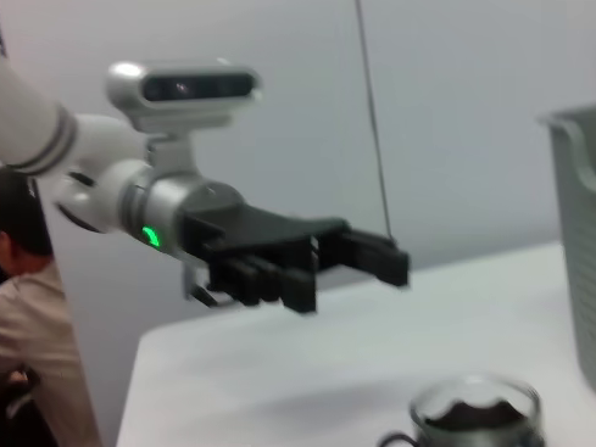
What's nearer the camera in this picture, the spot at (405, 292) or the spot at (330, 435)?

The spot at (330, 435)

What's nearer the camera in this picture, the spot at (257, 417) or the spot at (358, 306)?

The spot at (257, 417)

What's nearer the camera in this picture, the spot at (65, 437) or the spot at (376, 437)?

The spot at (376, 437)

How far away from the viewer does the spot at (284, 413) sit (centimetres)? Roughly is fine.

Approx. 57 centimeters

